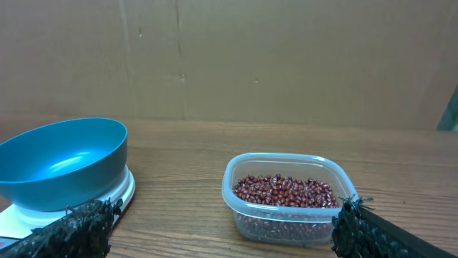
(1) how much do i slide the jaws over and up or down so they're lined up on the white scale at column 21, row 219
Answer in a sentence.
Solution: Lining the jaws up with the white scale requires a translation of 256mm to the left and 152mm down.
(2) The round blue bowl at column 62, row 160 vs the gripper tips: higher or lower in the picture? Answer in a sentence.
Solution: In the picture, the round blue bowl at column 62, row 160 appears higher than the gripper tips.
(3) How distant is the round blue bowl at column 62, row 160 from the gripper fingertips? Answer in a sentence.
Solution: The distance from the fingertips to the round blue bowl is 388mm.
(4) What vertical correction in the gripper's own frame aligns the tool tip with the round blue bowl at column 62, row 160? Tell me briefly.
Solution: Go 133mm down.
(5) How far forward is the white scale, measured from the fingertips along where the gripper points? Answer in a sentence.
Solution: The axial distance from the jaws to the white scale is 139mm.
